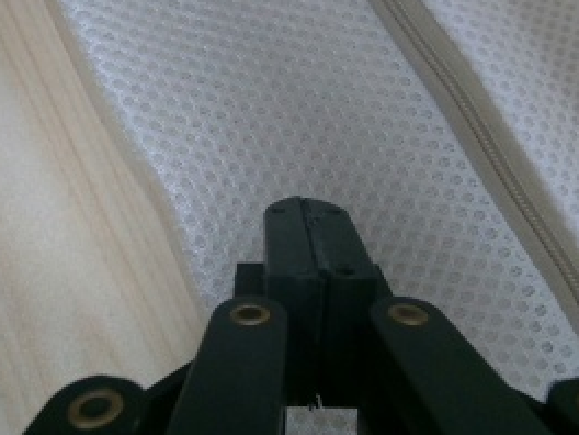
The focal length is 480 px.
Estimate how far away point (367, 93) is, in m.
0.107
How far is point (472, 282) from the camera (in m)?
0.099
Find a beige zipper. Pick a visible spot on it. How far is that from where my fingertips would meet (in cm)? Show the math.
Where the fingertips would meet: pixel (297, 238), depth ≈ 11.2 cm
Beige zipper: pixel (479, 132), depth ≈ 10.5 cm
Forward = object depth − fingertip depth = 10.5 − 11.2 = -0.7 cm
Right of the fingertips ≈ 3.9 cm
Down from the fingertips ≈ -2.4 cm
Straight-line distance = √(forward² + right² + down²) = √((-0.7)² + 3.9² + (-2.4)²) = 4.6 cm
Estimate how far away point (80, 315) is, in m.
0.106
